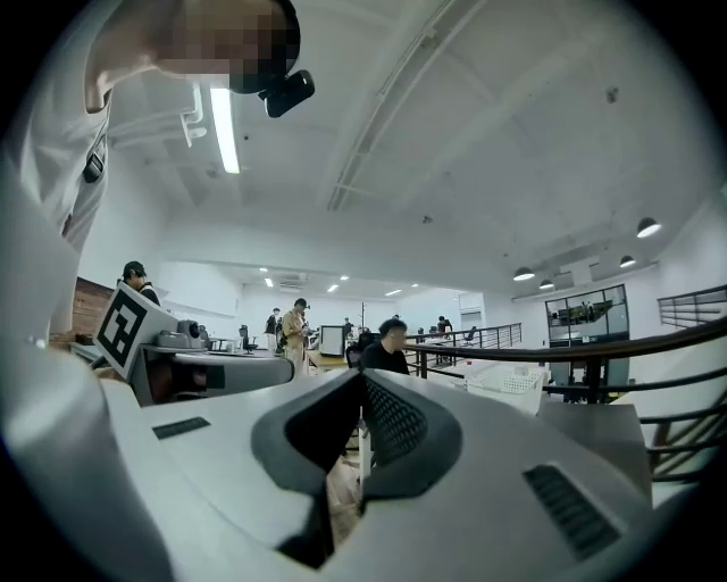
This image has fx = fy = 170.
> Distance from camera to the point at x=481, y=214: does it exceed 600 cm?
no
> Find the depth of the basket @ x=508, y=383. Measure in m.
0.663 m
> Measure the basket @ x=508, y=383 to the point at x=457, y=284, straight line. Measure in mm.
3784 mm
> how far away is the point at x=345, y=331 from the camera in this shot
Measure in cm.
239.4 cm
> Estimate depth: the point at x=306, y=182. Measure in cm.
250.3 cm
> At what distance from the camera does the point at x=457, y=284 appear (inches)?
159.1 in
